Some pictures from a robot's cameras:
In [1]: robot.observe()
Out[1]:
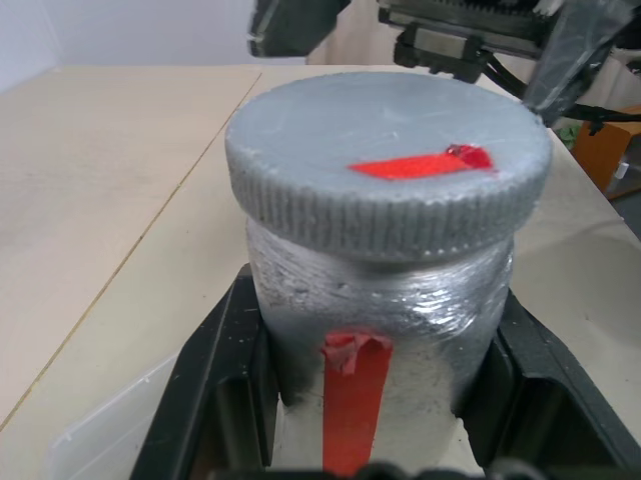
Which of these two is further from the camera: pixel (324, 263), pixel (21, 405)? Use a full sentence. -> Between pixel (324, 263) and pixel (21, 405), the more distant from the lens is pixel (21, 405).
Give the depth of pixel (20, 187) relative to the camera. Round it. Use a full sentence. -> Looking through the camera, pixel (20, 187) is about 40cm away.
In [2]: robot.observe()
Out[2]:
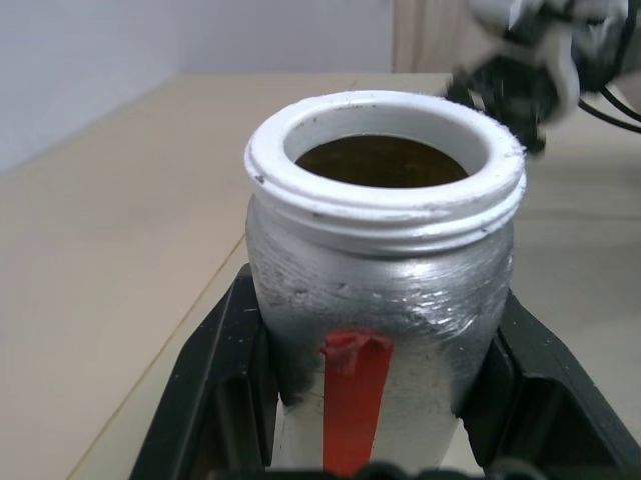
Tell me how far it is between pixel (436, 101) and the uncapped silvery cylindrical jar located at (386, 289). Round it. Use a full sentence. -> From pixel (436, 101) to the uncapped silvery cylindrical jar located at (386, 289) it is 3cm.
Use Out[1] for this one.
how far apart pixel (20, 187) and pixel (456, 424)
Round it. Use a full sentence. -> The distance separating pixel (20, 187) and pixel (456, 424) is roughly 47cm.
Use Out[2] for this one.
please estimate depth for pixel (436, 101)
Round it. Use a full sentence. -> Pixel (436, 101) lies at roughly 7cm from the camera.
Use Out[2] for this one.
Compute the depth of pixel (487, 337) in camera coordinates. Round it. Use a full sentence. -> The camera is separated from pixel (487, 337) by 6cm.
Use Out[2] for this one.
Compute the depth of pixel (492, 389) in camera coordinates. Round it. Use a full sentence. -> Looking through the camera, pixel (492, 389) is about 7cm away.
